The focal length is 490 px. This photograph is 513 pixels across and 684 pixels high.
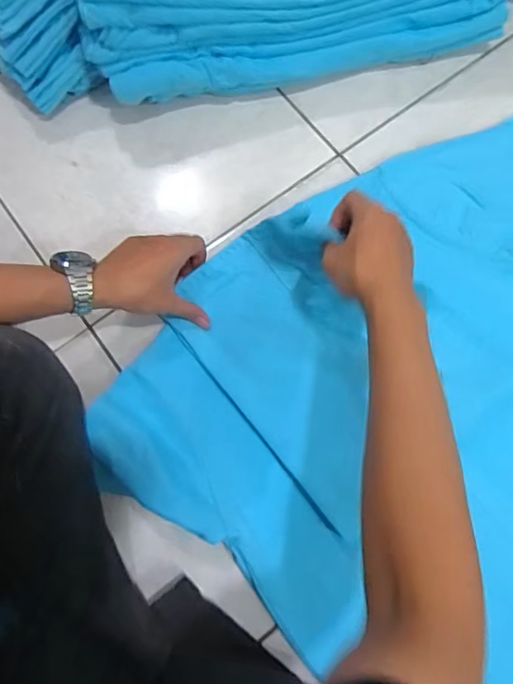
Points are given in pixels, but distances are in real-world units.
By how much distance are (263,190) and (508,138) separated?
329 mm

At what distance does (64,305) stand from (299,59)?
0.444 m

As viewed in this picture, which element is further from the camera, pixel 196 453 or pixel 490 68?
pixel 490 68

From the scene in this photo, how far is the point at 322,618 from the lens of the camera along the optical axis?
0.501 metres

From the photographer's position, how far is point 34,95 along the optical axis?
25.14 inches

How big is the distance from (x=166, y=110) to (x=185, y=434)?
44.1cm

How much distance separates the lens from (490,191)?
62.6 centimetres

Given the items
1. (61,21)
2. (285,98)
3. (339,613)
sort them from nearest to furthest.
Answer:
(339,613) < (61,21) < (285,98)

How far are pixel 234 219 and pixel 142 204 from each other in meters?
0.120

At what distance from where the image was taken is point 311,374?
0.562 meters

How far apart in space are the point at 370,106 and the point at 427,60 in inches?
4.22

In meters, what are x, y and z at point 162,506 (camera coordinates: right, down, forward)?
(-0.098, 0.173, 0.523)

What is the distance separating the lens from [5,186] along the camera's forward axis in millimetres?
653

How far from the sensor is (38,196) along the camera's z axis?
642 mm

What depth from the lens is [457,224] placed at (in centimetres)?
62.1

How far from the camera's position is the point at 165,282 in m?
0.537

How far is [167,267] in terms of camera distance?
0.538 m

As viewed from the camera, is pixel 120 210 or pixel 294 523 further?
pixel 120 210

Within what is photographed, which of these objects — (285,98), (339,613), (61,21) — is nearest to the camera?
(339,613)

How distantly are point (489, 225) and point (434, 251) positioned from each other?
0.081m

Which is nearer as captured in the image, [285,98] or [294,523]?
[294,523]

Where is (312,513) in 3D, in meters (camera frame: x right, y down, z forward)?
(0.061, 0.186, 0.534)

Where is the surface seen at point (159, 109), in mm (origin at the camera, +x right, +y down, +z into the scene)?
(-132, -318, 676)
